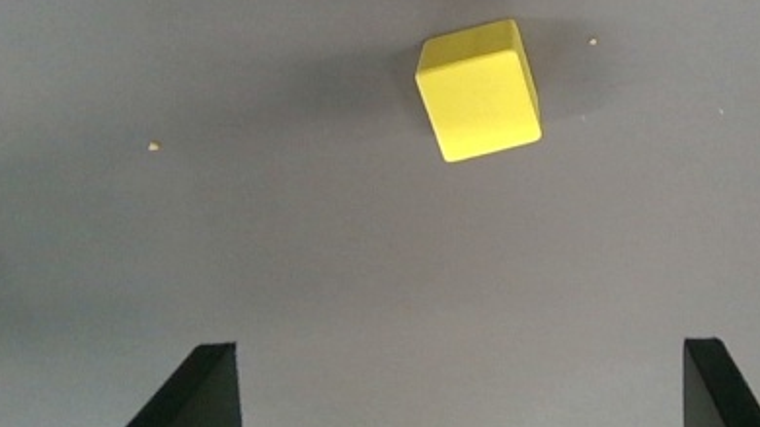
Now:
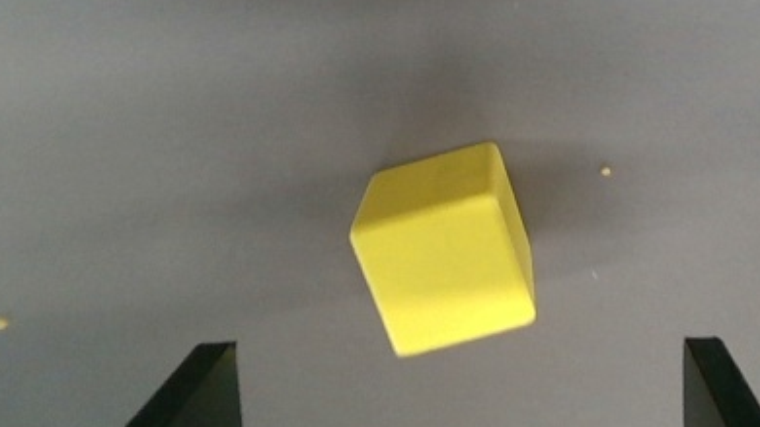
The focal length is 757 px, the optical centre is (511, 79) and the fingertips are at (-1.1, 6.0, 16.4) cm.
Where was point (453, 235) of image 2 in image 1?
[487, 78]
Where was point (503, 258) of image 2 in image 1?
[521, 95]
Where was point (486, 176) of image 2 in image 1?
[509, 42]
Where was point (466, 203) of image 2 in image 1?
[497, 57]
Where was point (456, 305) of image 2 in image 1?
[488, 127]
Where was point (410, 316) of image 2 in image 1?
[456, 135]
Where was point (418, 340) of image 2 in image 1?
[461, 151]
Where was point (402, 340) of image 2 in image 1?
[449, 151]
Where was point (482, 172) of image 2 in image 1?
[506, 39]
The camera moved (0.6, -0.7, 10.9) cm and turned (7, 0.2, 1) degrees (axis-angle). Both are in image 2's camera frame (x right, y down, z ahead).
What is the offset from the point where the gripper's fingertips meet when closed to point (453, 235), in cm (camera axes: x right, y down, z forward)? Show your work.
Same point in image 1: (487, 78)
Lens distortion: small
With the camera's turn undone = (487, 78) rotated by (-7, -0.2, -1) degrees = (485, 171)
Disparity in y = 171 − 235 = -64 px
Pixels from centre = 171 − 79 = 92 px
Depth = (focal length × move down − pixels from centre × move ahead) / disparity = (757 × (-0.7) − 92 × 10.9) / (-64) = (-529.9 − 1002.8) / (-64) = -1532.7 / (-64) = 23.9 cm
Right of the camera = (x − centre x) × depth / focal length = (453 − 511) × 23.9 / 757 = -1.8 cm
Down from the camera = (y − centre y) × depth / focal length = (235 − 79) × 23.9 / 757 = 4.9 cm
Offset = (right, down, depth) − fingertips = (-1.8, 4.9, 23.9) − (-1.1, 6.0, 16.4) = (-0.7, -1.1, 7.5) cm
If I closed now, would that point be between the fingertips? no
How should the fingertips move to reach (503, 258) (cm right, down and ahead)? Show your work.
Same point in image 1: (521, 95)
Lens distortion: small
With the camera's turn undone = (521, 95) rotated by (-7, -0.2, -1) degrees = (520, 188)
Disparity in y = 188 − 258 = -70 px
Pixels from centre = 188 − 79 = 109 px
Depth = (focal length × move down − pixels from centre × move ahead) / disparity = (757 × (-0.7) − 109 × 10.9) / (-70) = (-529.9 − 1188.1) / (-70) = -1718 / (-70) = 24.5 cm
Right of the camera = (x − centre x) × depth / focal length = (503 − 511) × 24.5 / 757 = -0.3 cm
Down from the camera = (y − centre y) × depth / focal length = (258 − 79) × 24.5 / 757 = 5.8 cm
Offset = (right, down, depth) − fingertips = (-0.3, 5.8, 24.5) − (-1.1, 6.0, 16.4) = (0.8, -0.2, 8.1) cm
If I closed now, would that point be between the fingertips? no
